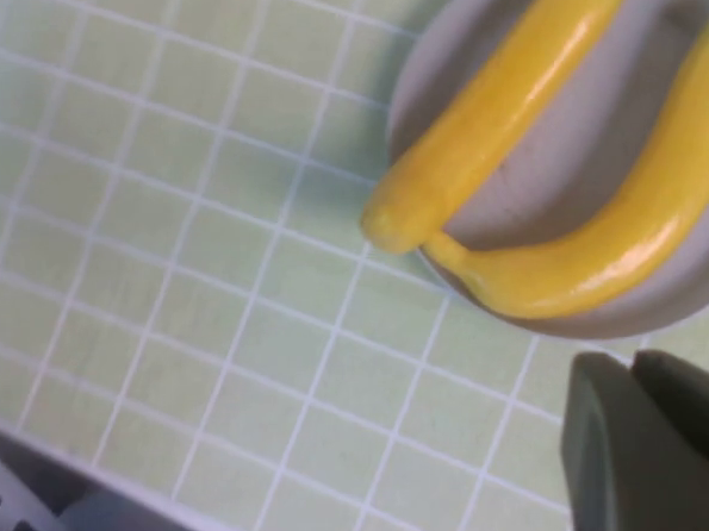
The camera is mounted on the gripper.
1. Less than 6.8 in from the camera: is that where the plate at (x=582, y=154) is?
No.
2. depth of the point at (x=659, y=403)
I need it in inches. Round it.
4 in.
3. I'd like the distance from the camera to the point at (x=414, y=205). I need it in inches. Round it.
13 in.
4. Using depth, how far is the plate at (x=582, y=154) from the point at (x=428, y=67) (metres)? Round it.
0.09 m.
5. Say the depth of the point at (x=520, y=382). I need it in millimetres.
367 mm.
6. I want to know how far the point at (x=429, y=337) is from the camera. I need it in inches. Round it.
15 in.
